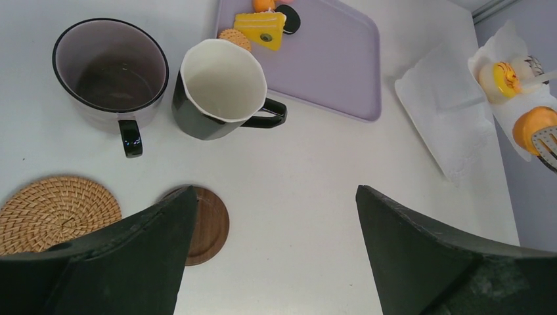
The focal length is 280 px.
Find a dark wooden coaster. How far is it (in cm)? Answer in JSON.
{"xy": [213, 220], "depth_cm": 33.9}
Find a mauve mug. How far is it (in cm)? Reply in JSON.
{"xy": [109, 59], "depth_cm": 29.8}
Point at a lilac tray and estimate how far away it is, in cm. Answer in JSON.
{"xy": [322, 70], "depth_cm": 47.0}
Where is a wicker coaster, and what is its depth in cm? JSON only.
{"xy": [64, 207], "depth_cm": 27.4}
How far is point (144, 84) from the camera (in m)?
0.325
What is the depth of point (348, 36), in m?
0.516
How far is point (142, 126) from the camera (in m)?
0.319
